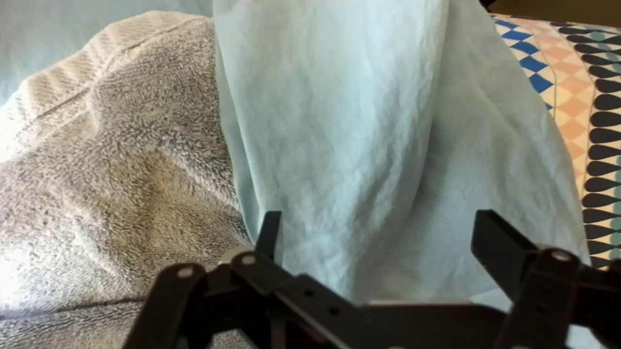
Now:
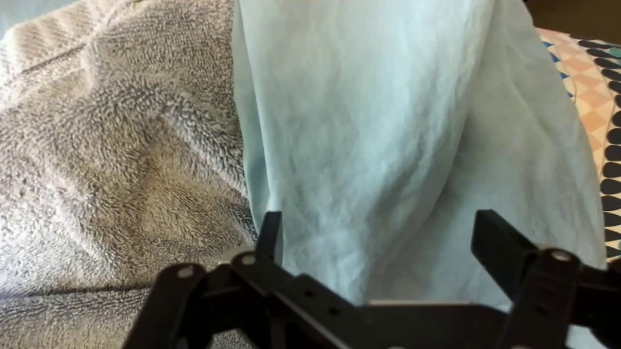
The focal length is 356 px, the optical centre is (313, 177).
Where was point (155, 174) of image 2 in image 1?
[159, 196]
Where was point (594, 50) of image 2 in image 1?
[574, 36]
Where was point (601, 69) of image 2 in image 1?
[581, 54]
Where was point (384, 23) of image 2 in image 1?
[347, 49]
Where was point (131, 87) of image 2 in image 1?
[130, 127]
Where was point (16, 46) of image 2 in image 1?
[30, 96]
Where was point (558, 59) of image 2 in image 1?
[537, 49]
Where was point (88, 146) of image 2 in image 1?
[98, 179]
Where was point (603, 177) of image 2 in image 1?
[589, 160]
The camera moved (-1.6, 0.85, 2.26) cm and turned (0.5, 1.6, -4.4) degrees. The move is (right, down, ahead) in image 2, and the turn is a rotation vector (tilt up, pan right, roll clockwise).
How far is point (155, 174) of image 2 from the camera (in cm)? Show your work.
In image 1: (159, 196)
Lens distortion: small
Without the rotation = (159, 196) rotated by (-0.5, -1.6, 4.4) degrees = (146, 187)
Parallax in y = 187 - 174 = 13 px
Pixels from centre = 187 - 177 = 10 px
Depth = (focal length * move down - pixels from centre * move ahead) / parallax = (356 * 0.85 - 10 * 2.26) / 13 = (302.6 - 22.6) / 13 = 280 / 13 = 21.5 cm
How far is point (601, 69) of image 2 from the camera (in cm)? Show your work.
In image 1: (581, 54)
Lens distortion: small
Without the rotation = (581, 54) rotated by (-0.5, -1.6, 4.4) degrees = (573, 80)
Parallax in x = 573 - 601 = -28 px
Pixels from centre = 573 - 313 = 260 px
Depth = (focal length * move right - pixels from centre * move ahead) / parallax = (356 * (-1.6) - 260 * 2.26) / (-28) = (-569.6 - 587.6) / (-28) = -1157.2 / (-28) = 41.3 cm
